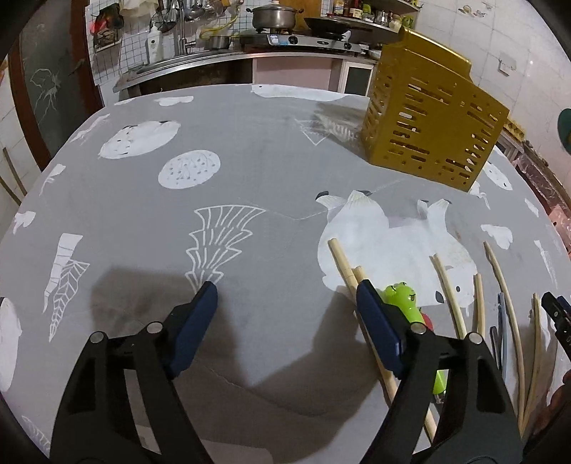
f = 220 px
[request] Camera-to-spot at column 448, row 128 range? [inches] Number only.
[reply] 6.4
[request] Check whether the spot at column 116, row 294 lies at a greater depth than the spot at column 176, row 135.
[reply] no
[request] Which has the larger distance to the camera, the spot at column 135, row 112 or the spot at column 273, row 247?
[reply] spot at column 135, row 112
[request] Which object, the spot at column 223, row 380 or the spot at column 428, row 200, has more distance to the camera?
[reply] spot at column 428, row 200
[request] Please give distance of the spot at column 135, row 112 from the spot at column 273, row 247. [inches] Number only.
[reply] 13.8
